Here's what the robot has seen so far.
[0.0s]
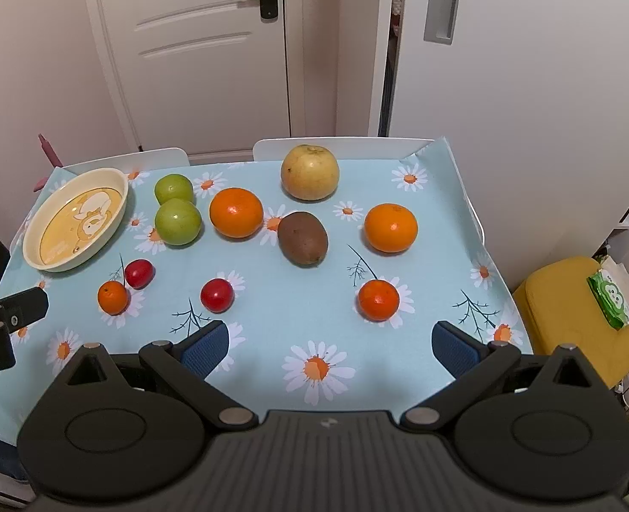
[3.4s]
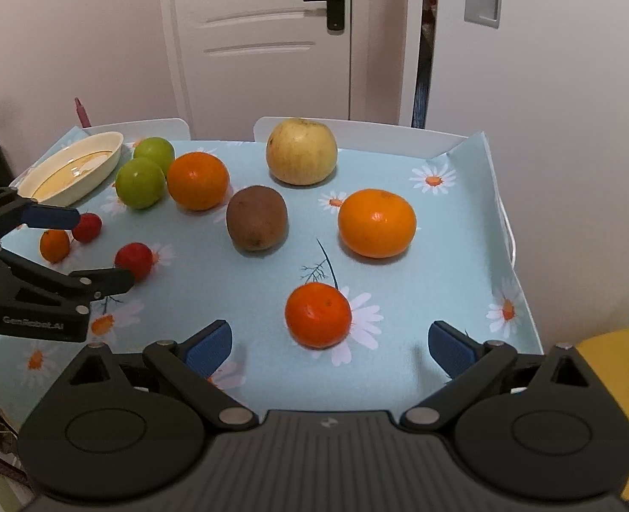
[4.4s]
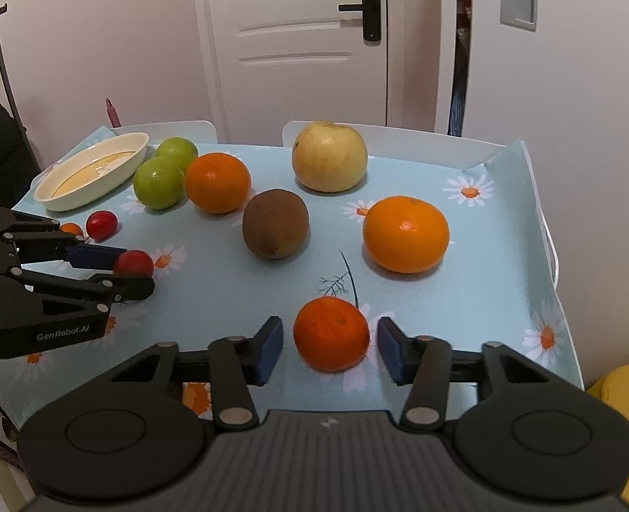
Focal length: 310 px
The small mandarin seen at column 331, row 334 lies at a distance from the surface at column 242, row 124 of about 56.5 inches.
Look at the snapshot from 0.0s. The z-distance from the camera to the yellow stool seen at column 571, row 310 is 24.8 inches.
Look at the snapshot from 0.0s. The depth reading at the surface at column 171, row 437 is 1.9 inches.
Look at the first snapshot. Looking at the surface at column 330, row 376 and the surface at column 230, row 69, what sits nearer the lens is the surface at column 330, row 376.
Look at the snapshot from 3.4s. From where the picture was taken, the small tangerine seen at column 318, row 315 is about 6.9 inches away.
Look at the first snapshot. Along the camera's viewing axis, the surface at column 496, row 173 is 22.1 inches out.
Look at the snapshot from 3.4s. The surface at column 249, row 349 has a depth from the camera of 7.5 inches.
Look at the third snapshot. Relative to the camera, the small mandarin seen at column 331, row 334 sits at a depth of 5.9 inches.
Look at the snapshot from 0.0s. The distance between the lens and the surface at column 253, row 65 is 42.9 inches.
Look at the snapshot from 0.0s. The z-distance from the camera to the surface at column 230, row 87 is 45.7 inches.
